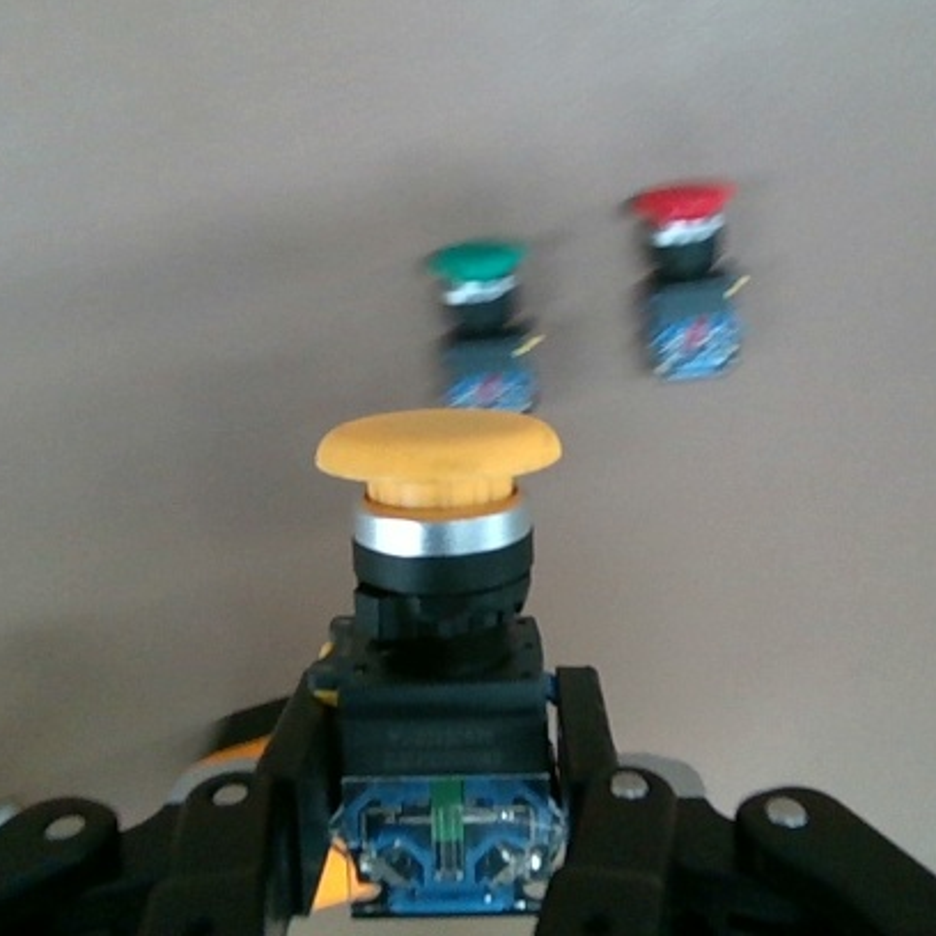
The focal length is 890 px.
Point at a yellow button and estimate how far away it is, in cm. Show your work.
Pixel: (453, 459)
Edge pixels: (315, 458), (556, 458)
Apparent span = 556 - 315 = 241 px
Actual span ~ 3.9 cm
Depth = focal length * actual span / apparent span = 890 * 3.9 / 241 = 14.4 cm
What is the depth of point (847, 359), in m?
0.401
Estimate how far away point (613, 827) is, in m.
0.107
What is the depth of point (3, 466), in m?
0.423
